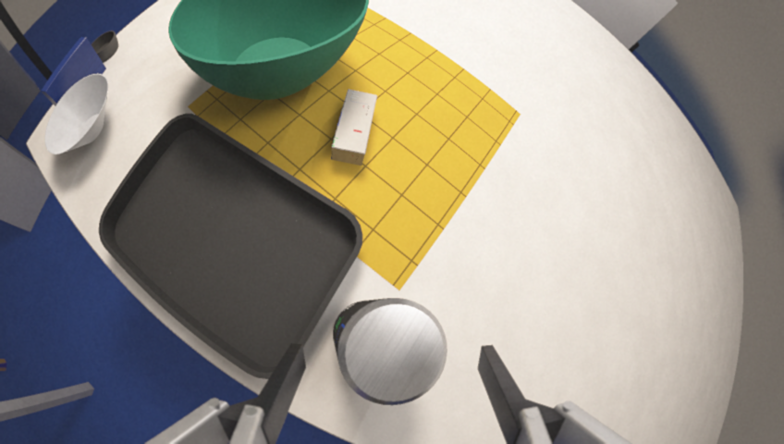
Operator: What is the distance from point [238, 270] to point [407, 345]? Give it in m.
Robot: 0.18 m.
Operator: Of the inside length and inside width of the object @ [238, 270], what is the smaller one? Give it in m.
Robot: 0.16 m.
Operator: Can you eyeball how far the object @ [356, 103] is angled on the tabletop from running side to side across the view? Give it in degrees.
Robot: 82°.
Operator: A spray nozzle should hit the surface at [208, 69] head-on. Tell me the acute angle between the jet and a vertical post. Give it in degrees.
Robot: 83°.
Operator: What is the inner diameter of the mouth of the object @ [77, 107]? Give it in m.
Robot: 0.12 m.
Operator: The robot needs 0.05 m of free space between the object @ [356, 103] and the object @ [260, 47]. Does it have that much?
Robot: No.
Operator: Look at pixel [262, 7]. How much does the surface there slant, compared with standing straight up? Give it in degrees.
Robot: 29°.
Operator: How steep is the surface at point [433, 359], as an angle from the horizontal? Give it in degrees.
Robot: 0°.
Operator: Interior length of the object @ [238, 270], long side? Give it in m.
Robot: 0.25 m.
